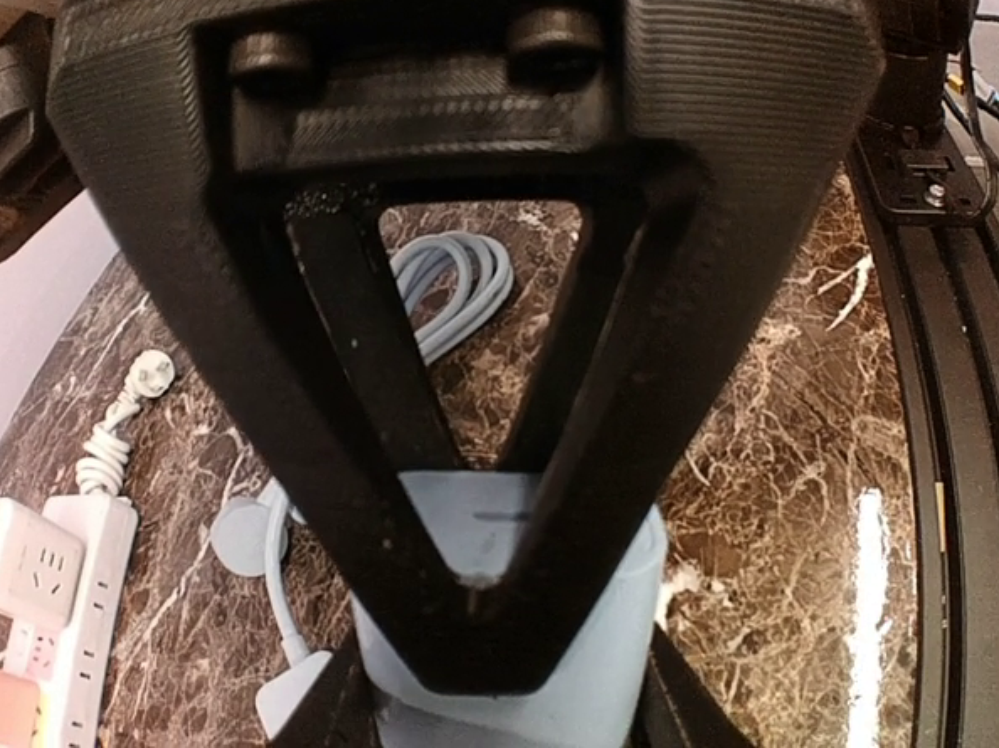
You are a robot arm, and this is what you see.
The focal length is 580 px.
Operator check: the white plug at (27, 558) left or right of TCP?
Left.
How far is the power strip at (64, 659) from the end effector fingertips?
11.3 inches.
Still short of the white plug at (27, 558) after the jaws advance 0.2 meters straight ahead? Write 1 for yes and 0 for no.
0
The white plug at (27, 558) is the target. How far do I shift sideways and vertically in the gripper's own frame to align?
Left by 9.5 inches, down by 3.8 inches.
